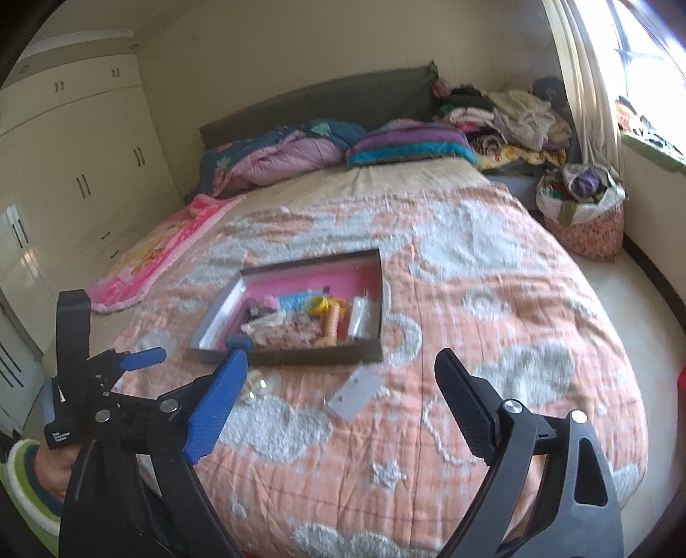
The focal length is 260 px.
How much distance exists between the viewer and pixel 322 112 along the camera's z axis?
70.52 inches

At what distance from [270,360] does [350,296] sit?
0.17 m

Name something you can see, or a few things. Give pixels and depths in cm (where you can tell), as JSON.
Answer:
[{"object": "box", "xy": [300, 356], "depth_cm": 32.6}, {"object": "fabric bag", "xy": [588, 214]}, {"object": "folded quilt", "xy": [278, 158], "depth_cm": 131.8}, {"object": "clear packet", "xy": [358, 393]}]

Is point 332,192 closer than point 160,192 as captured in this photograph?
Yes

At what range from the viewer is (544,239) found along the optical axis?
42.5cm

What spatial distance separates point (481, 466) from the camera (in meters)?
0.18

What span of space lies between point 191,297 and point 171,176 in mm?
2808

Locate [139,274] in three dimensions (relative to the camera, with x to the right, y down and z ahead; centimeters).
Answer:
(-73.3, -2.6, 75.3)

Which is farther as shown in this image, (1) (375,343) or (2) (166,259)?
(2) (166,259)

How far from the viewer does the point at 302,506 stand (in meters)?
0.19

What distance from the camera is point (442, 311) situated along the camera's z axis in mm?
355

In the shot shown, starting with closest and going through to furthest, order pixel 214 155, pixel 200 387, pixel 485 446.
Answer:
pixel 485 446 < pixel 200 387 < pixel 214 155

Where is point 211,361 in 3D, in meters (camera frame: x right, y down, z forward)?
(-0.204, 0.126, 0.367)

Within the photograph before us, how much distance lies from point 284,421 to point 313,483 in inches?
3.55

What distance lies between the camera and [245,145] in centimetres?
135.4

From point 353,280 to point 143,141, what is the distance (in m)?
3.06

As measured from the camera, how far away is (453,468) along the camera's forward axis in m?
0.19

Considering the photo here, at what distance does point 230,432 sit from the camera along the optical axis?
0.904ft
